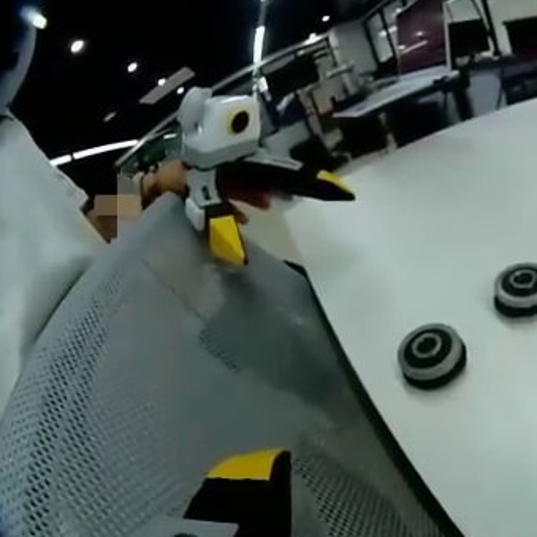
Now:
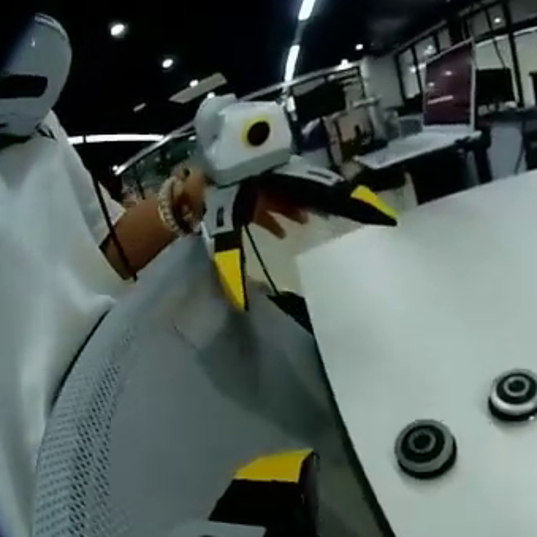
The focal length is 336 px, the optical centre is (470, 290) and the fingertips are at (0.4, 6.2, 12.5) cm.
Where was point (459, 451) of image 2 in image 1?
[468, 352]
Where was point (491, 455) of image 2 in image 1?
[501, 355]
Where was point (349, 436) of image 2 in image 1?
[349, 362]
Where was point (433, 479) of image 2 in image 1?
[441, 387]
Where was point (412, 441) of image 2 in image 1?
[416, 347]
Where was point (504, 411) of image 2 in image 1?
[512, 304]
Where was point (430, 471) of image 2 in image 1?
[437, 377]
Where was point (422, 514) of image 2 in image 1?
[432, 428]
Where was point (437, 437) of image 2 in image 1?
[443, 340]
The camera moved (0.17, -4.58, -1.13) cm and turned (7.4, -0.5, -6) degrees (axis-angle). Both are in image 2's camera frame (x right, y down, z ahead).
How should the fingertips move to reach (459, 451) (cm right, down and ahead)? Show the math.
Same point in image 1: (468, 352)
Lens distortion: too large to triangulate
Estimated depth ≈ 22.3 cm
Right of the camera ≈ -0.8 cm
Down from the camera ≈ 11.6 cm
From the fingertips = (right, down, depth) - fingertips = (-0.8, 11.6, 22.3) - (0.4, 6.2, 12.5) = (-1.2, 5.4, 9.8) cm
Between the fingers? no
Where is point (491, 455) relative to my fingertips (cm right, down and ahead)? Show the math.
Same point in image 1: (501, 355)
Lens distortion: too large to triangulate
Estimated depth ≈ 21.6 cm
Right of the camera ≈ 1.5 cm
Down from the camera ≈ 11.6 cm
From the fingertips = (right, down, depth) - fingertips = (1.5, 11.6, 21.6) - (0.4, 6.2, 12.5) = (1.1, 5.4, 9.1) cm
Between the fingers? no
